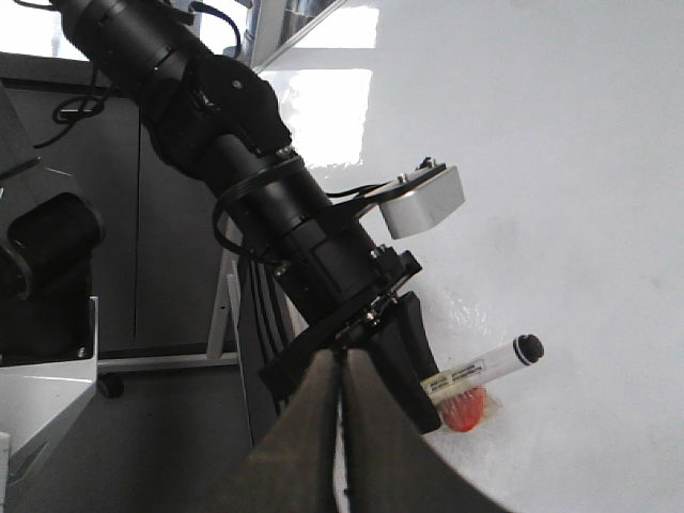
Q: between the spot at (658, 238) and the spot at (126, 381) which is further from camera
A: The spot at (126, 381)
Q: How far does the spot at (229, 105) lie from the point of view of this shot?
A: Approx. 291mm
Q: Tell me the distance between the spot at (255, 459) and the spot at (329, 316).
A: Approx. 210mm
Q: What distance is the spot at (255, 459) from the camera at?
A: Approx. 69mm
